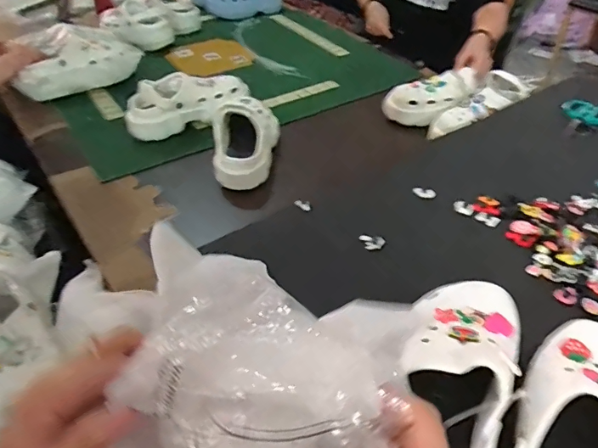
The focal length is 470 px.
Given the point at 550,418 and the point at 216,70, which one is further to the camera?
the point at 216,70

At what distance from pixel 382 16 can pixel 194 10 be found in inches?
21.59

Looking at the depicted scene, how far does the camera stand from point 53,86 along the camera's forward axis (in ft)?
3.570

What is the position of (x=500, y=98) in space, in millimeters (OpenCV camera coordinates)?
(442, -274, 1013)

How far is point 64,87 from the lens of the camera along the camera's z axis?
112.3cm

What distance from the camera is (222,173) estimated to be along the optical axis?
2.819 feet

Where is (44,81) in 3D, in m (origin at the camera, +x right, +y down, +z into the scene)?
(-0.551, -0.310, 1.066)

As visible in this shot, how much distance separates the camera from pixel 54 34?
1.086 metres

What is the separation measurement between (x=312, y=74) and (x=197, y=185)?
67.9cm

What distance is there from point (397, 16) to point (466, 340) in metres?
1.425

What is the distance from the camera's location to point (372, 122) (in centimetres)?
108.0

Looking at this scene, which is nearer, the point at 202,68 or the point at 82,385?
the point at 82,385

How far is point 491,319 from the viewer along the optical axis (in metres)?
0.442

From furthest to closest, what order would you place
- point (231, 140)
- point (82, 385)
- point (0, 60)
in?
point (0, 60) → point (231, 140) → point (82, 385)

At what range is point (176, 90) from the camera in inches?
39.57

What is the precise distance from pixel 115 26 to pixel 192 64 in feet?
0.661

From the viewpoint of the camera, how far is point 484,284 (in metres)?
0.490

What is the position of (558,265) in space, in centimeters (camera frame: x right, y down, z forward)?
(33.5, 5.3, 59.5)

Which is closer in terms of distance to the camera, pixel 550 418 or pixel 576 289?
pixel 550 418

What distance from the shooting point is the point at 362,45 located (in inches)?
55.25

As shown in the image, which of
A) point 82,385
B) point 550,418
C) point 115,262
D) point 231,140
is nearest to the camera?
point 82,385

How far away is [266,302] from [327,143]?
0.792 meters

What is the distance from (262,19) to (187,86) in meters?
0.566
